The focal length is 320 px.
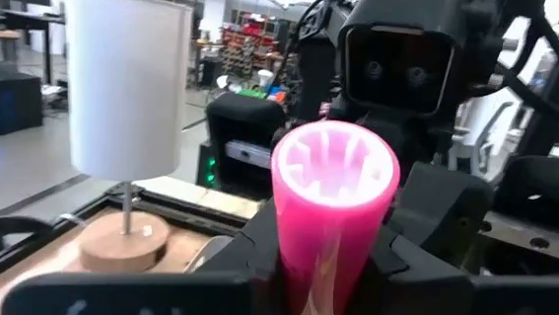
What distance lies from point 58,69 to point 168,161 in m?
5.004

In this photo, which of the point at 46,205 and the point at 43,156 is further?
the point at 43,156

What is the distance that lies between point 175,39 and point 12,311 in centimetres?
42.7

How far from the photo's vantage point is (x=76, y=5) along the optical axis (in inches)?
14.21

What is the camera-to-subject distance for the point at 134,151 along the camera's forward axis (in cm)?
44.3

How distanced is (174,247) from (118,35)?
0.389m

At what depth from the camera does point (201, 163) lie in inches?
78.26

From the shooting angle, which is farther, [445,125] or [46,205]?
[46,205]

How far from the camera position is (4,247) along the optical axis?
51.7 cm

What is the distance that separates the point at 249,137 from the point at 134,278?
0.148 m

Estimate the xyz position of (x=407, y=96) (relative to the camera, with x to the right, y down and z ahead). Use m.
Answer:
(0.060, -0.029, 0.148)

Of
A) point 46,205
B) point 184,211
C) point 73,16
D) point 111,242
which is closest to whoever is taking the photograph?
point 73,16

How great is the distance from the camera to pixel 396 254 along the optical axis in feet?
0.215

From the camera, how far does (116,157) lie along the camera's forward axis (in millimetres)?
440

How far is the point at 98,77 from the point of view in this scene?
1.303ft

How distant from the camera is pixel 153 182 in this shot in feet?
2.682

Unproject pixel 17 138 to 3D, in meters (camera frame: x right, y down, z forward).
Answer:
(-2.699, -0.193, 3.292)

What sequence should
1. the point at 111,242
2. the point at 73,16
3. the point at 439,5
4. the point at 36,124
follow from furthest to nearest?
1. the point at 36,124
2. the point at 111,242
3. the point at 73,16
4. the point at 439,5

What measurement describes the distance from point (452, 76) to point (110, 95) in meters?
0.401

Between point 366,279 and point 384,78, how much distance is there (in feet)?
0.345

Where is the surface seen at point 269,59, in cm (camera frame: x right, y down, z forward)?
(-13.9, -138.4, 452.0)

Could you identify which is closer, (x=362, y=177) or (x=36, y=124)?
(x=362, y=177)

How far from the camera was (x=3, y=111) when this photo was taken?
3.155 metres
